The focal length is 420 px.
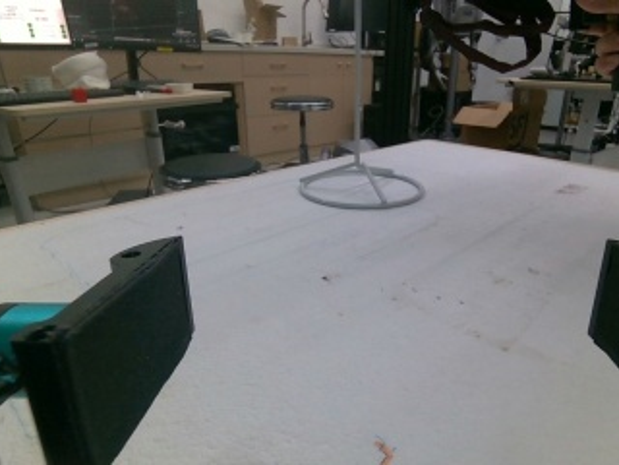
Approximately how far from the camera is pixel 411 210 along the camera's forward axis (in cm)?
40.8

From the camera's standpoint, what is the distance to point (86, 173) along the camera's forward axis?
181.1 centimetres

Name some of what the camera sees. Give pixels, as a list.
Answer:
- cloth band [490,30]

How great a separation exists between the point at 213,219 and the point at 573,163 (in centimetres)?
51.6

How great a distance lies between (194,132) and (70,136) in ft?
2.71

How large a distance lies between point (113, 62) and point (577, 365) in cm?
219.7

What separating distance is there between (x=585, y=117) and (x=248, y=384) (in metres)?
2.29

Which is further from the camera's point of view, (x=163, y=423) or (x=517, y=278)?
(x=517, y=278)

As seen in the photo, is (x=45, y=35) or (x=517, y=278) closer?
(x=517, y=278)

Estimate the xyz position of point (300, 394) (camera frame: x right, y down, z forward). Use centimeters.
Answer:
(-0.3, 7.2, 18.7)

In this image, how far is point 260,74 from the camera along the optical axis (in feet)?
9.39

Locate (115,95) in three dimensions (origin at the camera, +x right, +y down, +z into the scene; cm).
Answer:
(-68.4, -48.5, 154.3)

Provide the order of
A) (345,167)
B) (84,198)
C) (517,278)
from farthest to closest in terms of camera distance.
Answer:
1. (84,198)
2. (345,167)
3. (517,278)

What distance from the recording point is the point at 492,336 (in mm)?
219

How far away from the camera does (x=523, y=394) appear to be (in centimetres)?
18.0

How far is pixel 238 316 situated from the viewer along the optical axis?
24.5 cm

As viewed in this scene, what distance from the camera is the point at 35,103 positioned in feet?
4.37

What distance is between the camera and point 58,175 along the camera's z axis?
1.72 m
